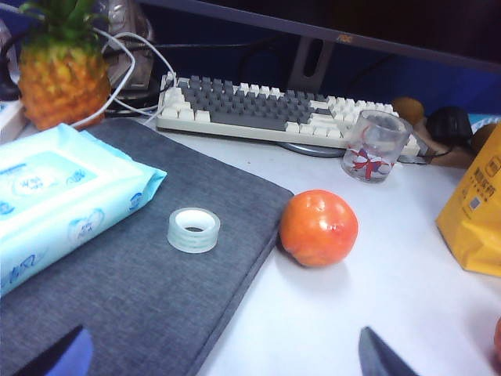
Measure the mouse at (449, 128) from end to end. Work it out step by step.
True span ≈ 8.0 cm
Opposite edges: (449, 106), (449, 145)
Span in pixels = 145 - 106 = 39 px
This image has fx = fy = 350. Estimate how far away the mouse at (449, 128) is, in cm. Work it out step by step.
Distance = focal length * true span / span in pixels = 350 * 8.0 / 39 = 71.8 cm
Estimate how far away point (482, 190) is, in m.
0.402
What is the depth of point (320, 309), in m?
0.327
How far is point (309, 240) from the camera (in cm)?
32.7
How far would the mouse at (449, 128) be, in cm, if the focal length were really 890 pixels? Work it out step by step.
Distance = focal length * true span / span in pixels = 890 * 8.0 / 39 = 182.6 cm
